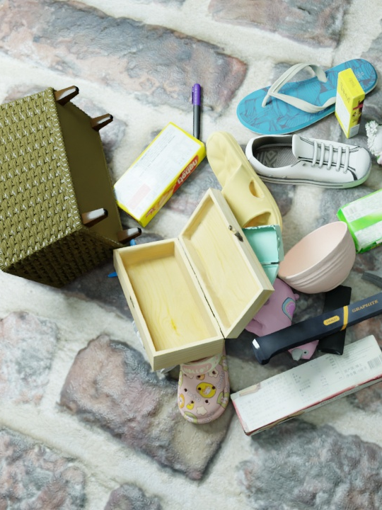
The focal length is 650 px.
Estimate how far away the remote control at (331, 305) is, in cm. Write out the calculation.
Edges: (339, 285), (329, 353)
Physical size parallel to the image plane ≈ 12.2 cm
Apparent size = √((339 - 329)² + (353 - 285)²) = 69 px
Depth = focal length · physical size / apparent size = 650 · 12.2 / 69 = 114.9 cm
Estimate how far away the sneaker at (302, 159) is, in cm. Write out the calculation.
Edges: (245, 153), (371, 165)
Physical size parallel to the image plane ≈ 24.0 cm
Apparent size = √((371 - 245)² + (165 - 153)²) = 127 px
Depth = focal length · physical size / apparent size = 650 · 24.0 / 127 = 122.8 cm
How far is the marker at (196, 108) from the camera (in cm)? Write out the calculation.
Edges: (196, 83), (196, 139)
Physical size parallel to the image plane ≈ 11.3 cm
Apparent size = 139 - 83 = 56 px
Depth = focal length · physical size / apparent size = 650 · 11.3 / 56 = 131.2 cm
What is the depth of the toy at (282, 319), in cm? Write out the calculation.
Edges: (257, 312), (315, 349)
Physical size parallel to the image plane ≈ 12.3 cm
Apparent size = √((315 - 257)² + (349 - 312)²) = 69 px
Depth = focal length · physical size / apparent size = 650 · 12.3 / 69 = 115.9 cm
